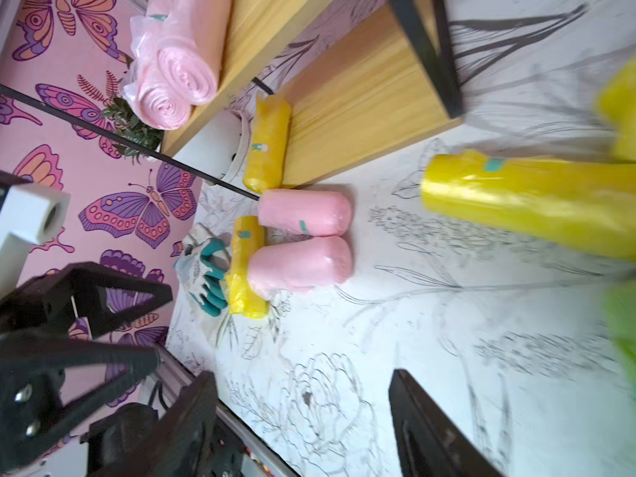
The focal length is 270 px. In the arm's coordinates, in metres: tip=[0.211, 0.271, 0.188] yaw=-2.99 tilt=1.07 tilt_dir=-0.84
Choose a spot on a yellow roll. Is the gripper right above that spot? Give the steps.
Yellow roll: at (267, 143)
Where the gripper would land: (463, 363)
Gap right in the image ≈ -0.194 m
Gap up in the image ≈ 0.268 m
Image right, in the arm's axes = (cos(yaw), sin(yaw)) = (cos(-2.99), sin(-2.99)) = (-0.989, -0.151)
Image up, in the arm's axes = (-sin(yaw), cos(yaw)) = (0.151, -0.989)
Move = gap right * image right + gap up * image up = -0.194 * (-0.989, -0.151) + 0.268 * (0.151, -0.989) = (0.232, -0.236) m
Goal = tip + move = (0.211, 0.271) + (0.232, -0.236) = (0.443, 0.035) m
Distance to move = sqrt(0.232^2 + (-0.236)^2) = 0.331 m
Lined up (within 0.02 m)? 0.331 >= 0.02, so no
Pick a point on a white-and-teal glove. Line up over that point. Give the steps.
White-and-teal glove: at (204, 272)
Where the gripper would land: (463, 363)
Gap right in the image ≈ -0.394 m
Gap up in the image ≈ 0.123 m
Image right, in the arm's axes = (cos(yaw), sin(yaw)) = (cos(-2.99), sin(-2.99)) = (-0.989, -0.151)
Image up, in the arm's axes = (-sin(yaw), cos(yaw)) = (0.151, -0.989)
Move = gap right * image right + gap up * image up = -0.394 * (-0.989, -0.151) + 0.123 * (0.151, -0.989) = (0.408, -0.062) m
Goal = tip + move = (0.211, 0.271) + (0.408, -0.062) = (0.619, 0.209) m
Distance to move = sqrt(0.408^2 + (-0.062)^2) = 0.413 m
Already lined up (within 0.02 m)? 0.413 >= 0.02, so no
